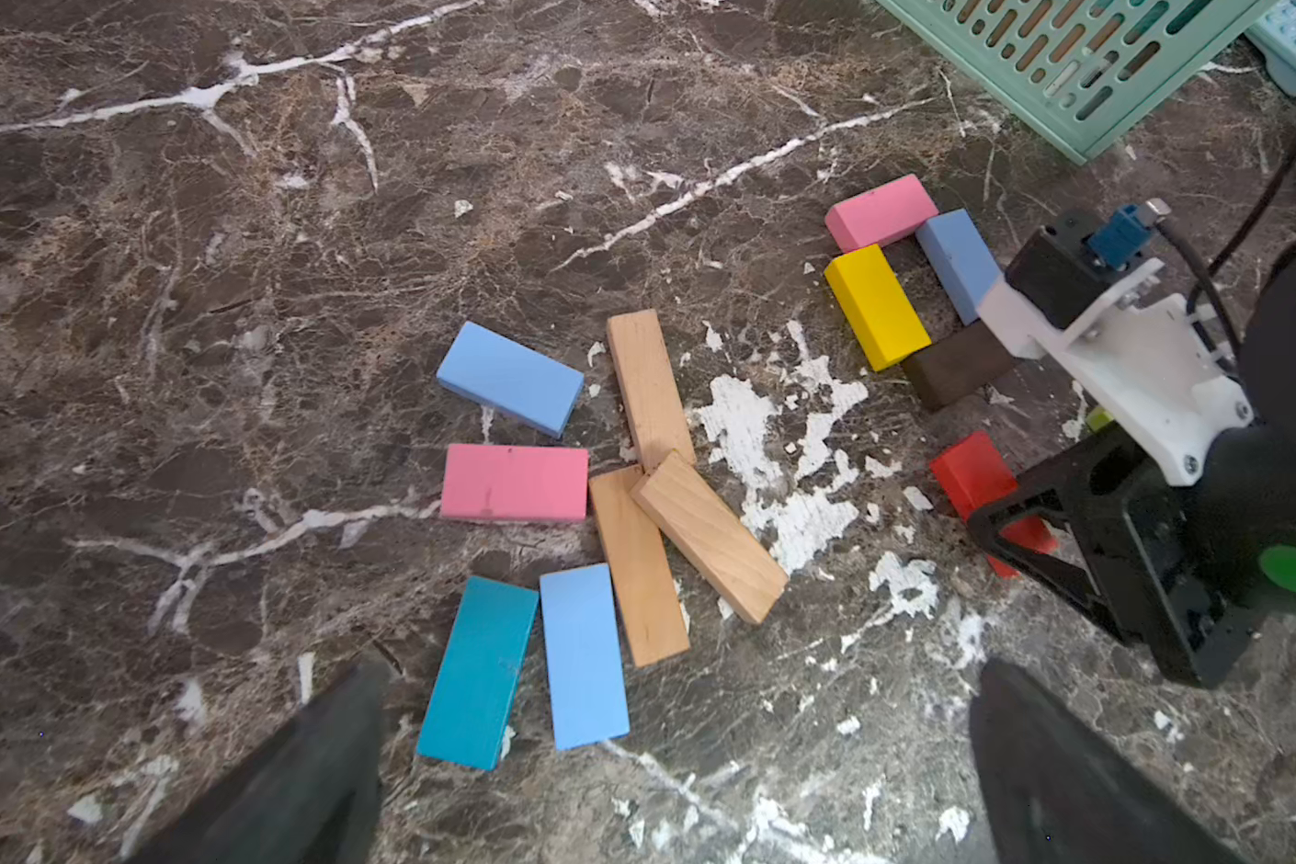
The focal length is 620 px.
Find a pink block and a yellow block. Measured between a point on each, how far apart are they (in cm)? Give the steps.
Pink block: at (879, 213), depth: about 35.3 cm
Yellow block: at (873, 309), depth: about 32.7 cm
Offset in the image plane: about 5.4 cm
Depth offset = 35.3 - 32.7 = 2.6 cm
Total distance = sqrt(offset in the image plane^2 + depth offset^2) = sqrt(5.4^2 + 2.6^2) = 6.0 cm
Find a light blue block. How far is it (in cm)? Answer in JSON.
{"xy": [957, 265], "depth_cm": 34.6}
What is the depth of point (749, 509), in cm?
29.3
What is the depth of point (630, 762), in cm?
24.9
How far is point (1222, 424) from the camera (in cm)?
20.7
